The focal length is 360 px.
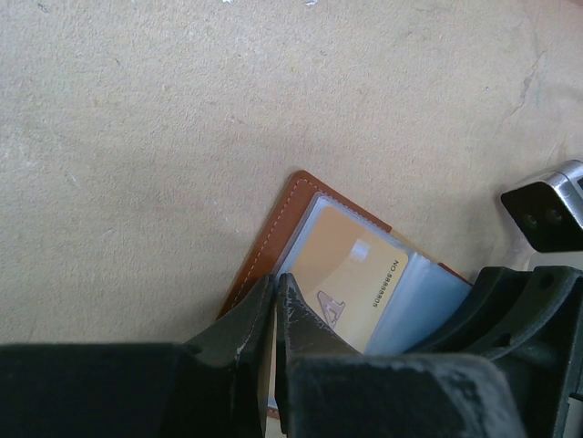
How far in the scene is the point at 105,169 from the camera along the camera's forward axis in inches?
4.83

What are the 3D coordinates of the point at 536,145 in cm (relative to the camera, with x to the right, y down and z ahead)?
(15.8, -5.0, 23.0)

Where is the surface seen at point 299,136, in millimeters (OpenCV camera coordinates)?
(1, -37, 154)

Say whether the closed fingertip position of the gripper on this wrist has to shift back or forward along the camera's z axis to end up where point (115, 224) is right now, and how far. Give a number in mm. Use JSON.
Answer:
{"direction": "back", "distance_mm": 22}

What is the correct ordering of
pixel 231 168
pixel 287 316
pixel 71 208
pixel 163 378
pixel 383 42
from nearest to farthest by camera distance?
pixel 163 378 < pixel 287 316 < pixel 71 208 < pixel 231 168 < pixel 383 42

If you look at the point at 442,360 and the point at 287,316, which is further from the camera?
the point at 287,316

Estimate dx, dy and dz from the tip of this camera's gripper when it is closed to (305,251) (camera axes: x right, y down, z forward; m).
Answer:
(0.012, -0.012, 0.007)

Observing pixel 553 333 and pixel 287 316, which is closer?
pixel 287 316

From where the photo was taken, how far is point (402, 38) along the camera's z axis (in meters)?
0.171

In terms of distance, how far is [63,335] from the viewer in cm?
12.4

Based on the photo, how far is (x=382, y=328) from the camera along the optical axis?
0.582 ft

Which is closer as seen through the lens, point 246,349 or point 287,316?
point 246,349

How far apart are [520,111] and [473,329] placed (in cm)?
13.8

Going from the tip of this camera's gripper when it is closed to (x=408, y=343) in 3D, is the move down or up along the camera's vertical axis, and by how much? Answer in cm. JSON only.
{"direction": "down", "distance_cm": 4.0}

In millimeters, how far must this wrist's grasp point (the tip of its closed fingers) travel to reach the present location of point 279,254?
12

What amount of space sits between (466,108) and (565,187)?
0.064 m

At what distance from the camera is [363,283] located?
168mm

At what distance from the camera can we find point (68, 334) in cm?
12.5

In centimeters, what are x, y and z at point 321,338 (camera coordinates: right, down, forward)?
(0.6, 2.7, 8.2)

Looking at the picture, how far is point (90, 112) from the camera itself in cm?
11.8

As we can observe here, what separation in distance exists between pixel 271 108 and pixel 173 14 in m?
0.048

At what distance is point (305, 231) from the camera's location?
15.5 centimetres

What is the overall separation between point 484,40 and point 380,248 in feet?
0.439

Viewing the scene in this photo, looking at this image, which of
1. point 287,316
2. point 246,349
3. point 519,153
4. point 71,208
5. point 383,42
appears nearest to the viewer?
point 246,349

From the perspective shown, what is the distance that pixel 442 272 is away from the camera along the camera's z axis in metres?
0.190

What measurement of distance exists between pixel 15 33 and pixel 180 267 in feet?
0.299

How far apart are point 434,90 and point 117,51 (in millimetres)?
149
